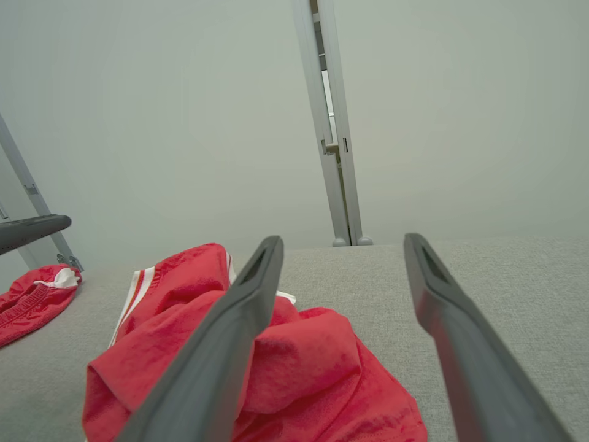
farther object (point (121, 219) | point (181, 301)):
Point (121, 219).
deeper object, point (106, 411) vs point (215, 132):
Point (215, 132).
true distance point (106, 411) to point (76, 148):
98 cm.
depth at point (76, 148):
96 cm.
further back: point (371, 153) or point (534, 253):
Point (371, 153).
